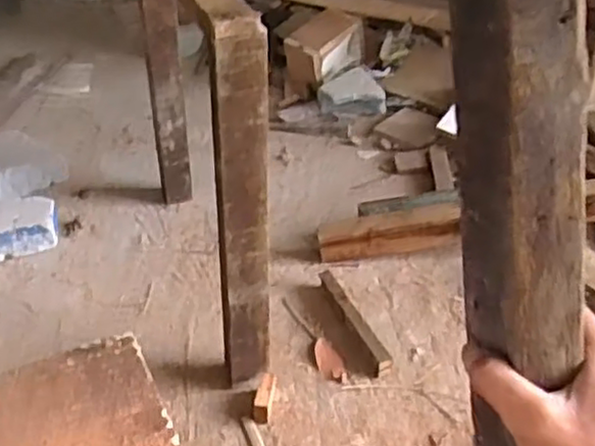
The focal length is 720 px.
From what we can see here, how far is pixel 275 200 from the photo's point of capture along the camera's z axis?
4.479 ft

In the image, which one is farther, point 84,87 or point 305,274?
point 84,87

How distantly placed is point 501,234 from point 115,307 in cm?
90.6

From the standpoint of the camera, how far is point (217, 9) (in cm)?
76.2

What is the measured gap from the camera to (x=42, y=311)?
3.810ft

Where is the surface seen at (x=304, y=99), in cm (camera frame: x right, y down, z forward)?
(1.4, -29.1, 170.0)

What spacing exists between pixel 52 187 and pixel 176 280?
39.9 centimetres

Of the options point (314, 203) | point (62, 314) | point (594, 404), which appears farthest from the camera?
point (314, 203)

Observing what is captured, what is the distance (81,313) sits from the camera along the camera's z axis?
1157 mm

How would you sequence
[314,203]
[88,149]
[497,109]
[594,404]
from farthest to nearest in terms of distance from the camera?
[88,149] > [314,203] > [594,404] > [497,109]

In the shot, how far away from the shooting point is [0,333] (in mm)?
1122

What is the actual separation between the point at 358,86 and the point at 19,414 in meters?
1.130

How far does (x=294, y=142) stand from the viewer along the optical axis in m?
1.574

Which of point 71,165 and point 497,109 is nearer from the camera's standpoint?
point 497,109

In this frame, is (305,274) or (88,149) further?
(88,149)

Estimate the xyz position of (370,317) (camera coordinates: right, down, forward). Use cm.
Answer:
(11.1, 14.8, 115.5)

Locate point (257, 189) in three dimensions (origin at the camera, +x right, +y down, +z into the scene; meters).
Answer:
(-0.049, -0.041, 0.867)

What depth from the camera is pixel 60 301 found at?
46.47 inches

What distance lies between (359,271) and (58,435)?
642 millimetres

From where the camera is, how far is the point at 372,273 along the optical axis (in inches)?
48.94

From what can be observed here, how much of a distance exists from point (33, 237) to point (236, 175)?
58.3cm

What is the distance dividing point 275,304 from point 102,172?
53.0cm

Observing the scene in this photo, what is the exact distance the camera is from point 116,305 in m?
1.173
